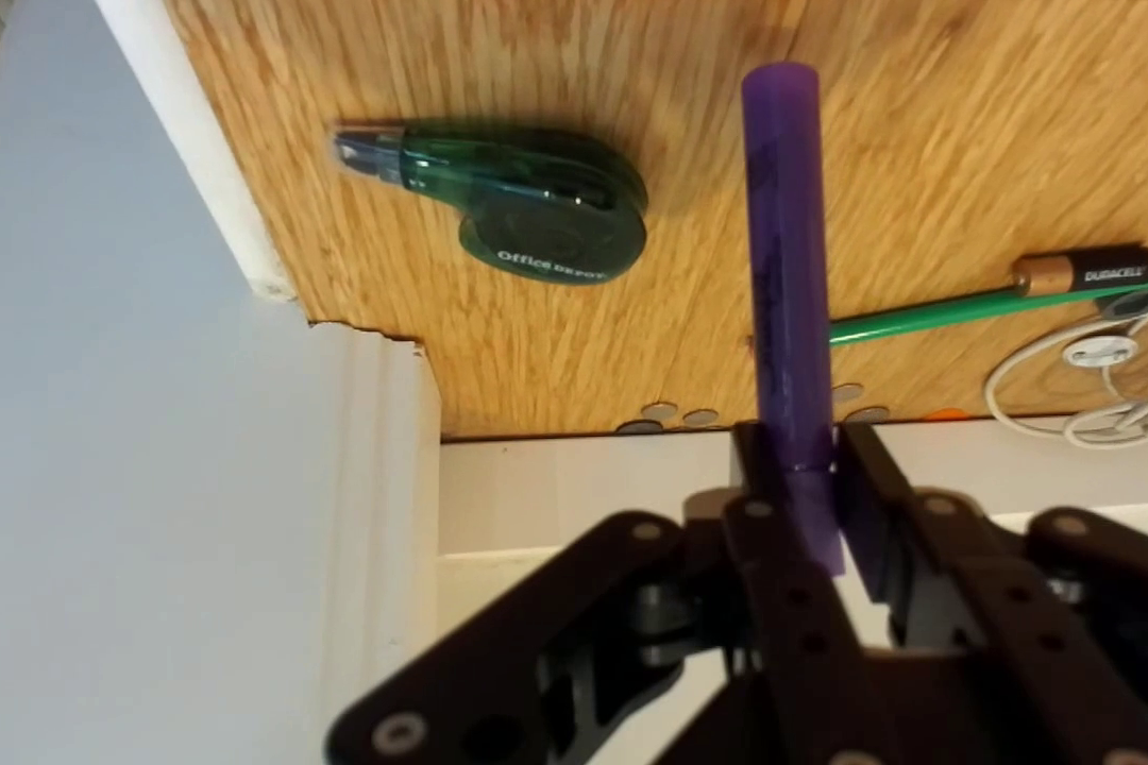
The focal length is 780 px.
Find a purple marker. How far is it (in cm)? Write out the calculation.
Pixel: (780, 88)
Edges: (754, 321), (828, 317)
Apparent size = √((828 − 754)² + (321 − 317)²) = 74 px
Actual size ≈ 1.6 cm
Depth = focal length × actual size / apparent size = 780 × 1.6 / 74 = 16.9 cm
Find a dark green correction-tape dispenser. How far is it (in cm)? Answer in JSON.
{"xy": [544, 189], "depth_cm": 20.0}
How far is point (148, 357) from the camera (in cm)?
26.4
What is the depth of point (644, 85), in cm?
19.9
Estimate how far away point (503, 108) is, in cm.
20.1
